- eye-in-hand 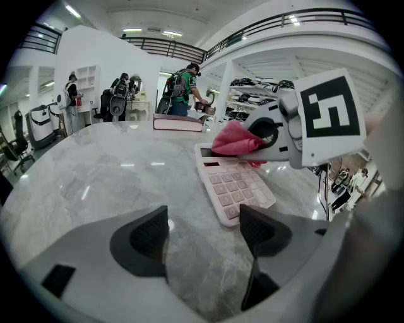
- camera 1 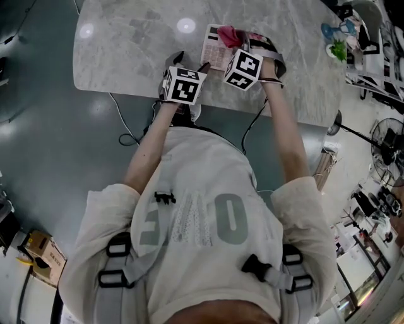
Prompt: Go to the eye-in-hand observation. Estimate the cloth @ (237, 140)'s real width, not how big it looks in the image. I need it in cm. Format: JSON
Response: {"answer_cm": 6.2}

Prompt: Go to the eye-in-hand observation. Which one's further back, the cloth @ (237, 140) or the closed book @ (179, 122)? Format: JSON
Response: {"answer": "closed book"}

